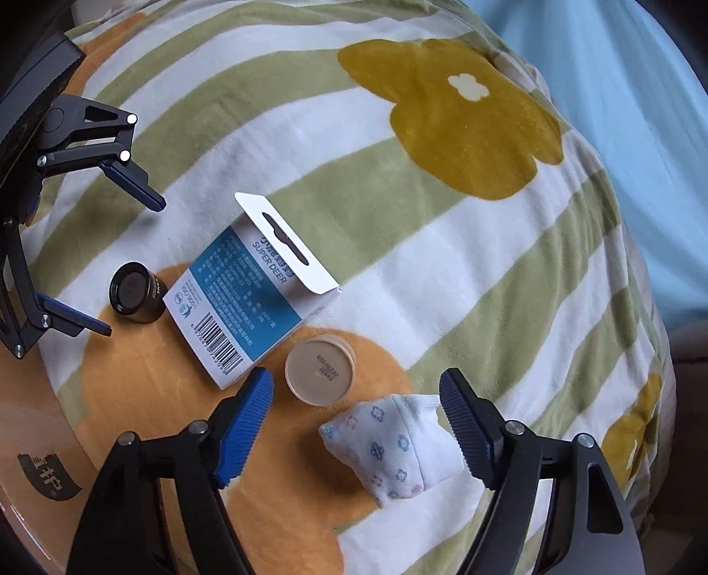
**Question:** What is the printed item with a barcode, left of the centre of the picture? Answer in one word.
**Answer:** Box

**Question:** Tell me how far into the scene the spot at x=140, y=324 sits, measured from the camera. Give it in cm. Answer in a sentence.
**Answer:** Seen from the camera, the spot at x=140, y=324 lies at a depth of 14.5 cm.

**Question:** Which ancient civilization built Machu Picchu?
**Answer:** Machu Picchu was built by the Inca in the 15th century.

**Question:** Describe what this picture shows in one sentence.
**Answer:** Black grippers with blue pads are seen over a striped, flower-patterned bedspread with a small blue and white box, a round tan-topped item, a small black cylinder and a folded piece of white patterned fabric on it.

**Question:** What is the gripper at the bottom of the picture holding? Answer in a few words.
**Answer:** Nothing

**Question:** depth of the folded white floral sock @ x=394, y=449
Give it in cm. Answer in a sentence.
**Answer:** Seen from the camera, the folded white floral sock @ x=394, y=449 lies at a depth of 11.6 cm.

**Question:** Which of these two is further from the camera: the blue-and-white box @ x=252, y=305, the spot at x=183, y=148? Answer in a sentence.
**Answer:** Seen from the camera, of the blue-and-white box @ x=252, y=305 and the spot at x=183, y=148 the further one is the spot at x=183, y=148.

